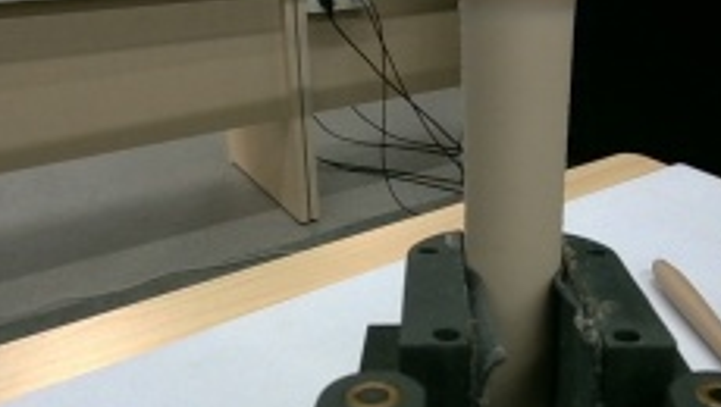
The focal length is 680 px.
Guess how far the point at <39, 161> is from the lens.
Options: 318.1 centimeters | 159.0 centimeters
159.0 centimeters
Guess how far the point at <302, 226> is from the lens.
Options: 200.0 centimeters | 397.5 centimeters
200.0 centimeters
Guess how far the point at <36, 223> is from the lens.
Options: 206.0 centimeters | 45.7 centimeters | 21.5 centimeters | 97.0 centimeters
206.0 centimeters
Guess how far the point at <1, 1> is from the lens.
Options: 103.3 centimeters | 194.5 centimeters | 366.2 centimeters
103.3 centimeters
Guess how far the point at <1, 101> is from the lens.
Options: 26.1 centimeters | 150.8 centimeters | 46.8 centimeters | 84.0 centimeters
150.8 centimeters
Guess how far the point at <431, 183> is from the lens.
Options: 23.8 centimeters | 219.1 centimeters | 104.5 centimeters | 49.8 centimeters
219.1 centimeters
